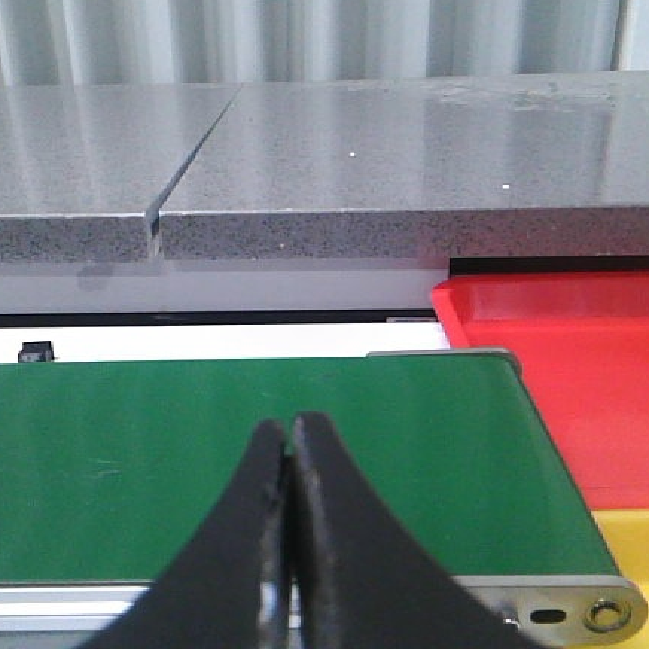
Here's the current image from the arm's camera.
1. Where does the red tray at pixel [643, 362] sit, left or right, with respect to the gripper?
right
2. Would a 50 cm advance of the TCP along its approach vector fall short of the red tray? Answer yes or no.
no
